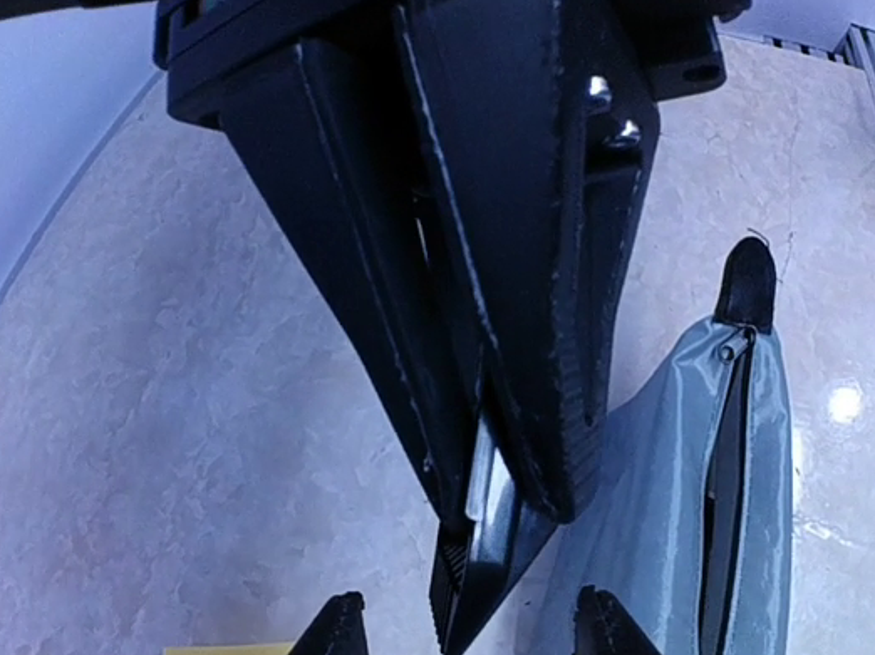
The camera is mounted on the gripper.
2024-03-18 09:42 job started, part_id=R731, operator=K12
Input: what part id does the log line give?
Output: R731
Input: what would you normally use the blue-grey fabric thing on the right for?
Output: storing or carrying small items
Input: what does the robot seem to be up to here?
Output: probably handling or packing a pouch
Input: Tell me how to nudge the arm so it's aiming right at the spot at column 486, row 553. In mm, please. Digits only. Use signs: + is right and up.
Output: (2, 17)
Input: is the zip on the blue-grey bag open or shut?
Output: open
